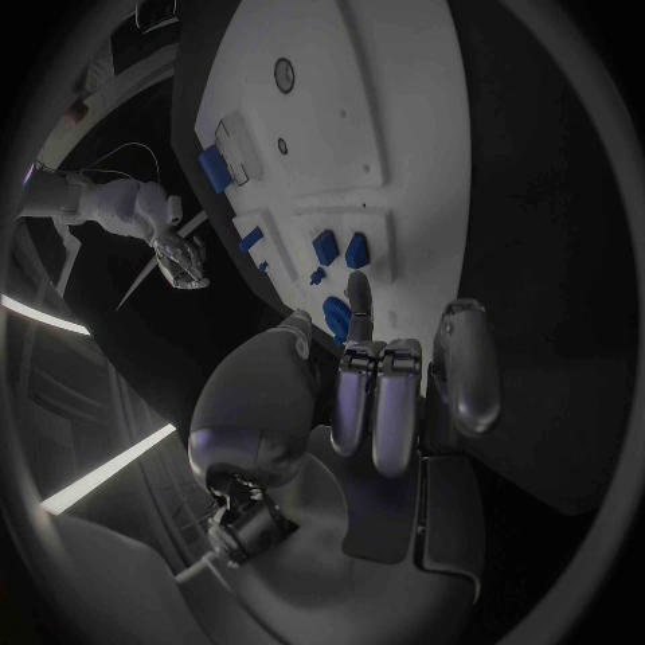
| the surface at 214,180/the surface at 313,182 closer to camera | surface at 313,182 |
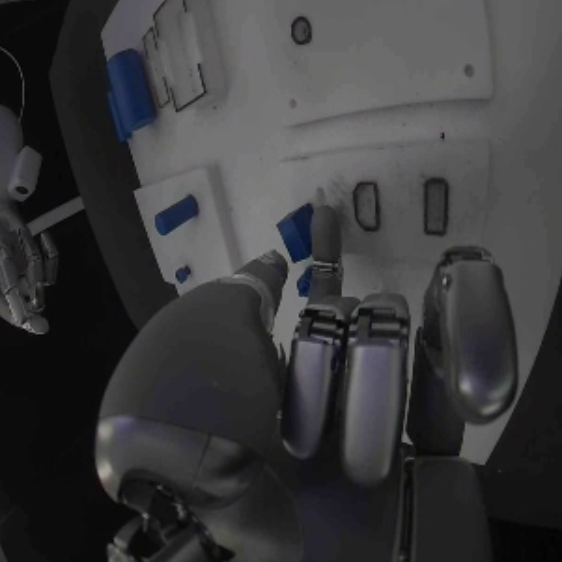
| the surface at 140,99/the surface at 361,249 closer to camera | surface at 361,249 |
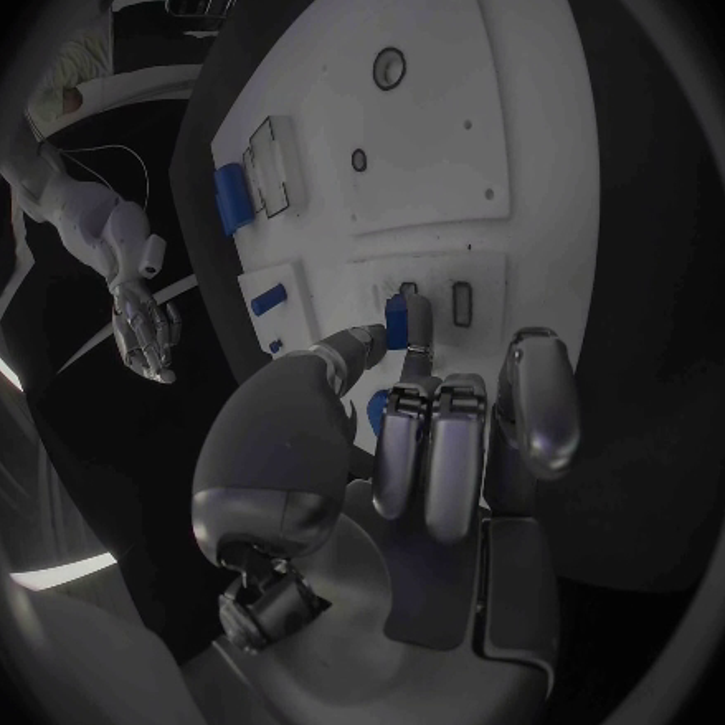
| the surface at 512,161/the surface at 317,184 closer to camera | surface at 512,161 |
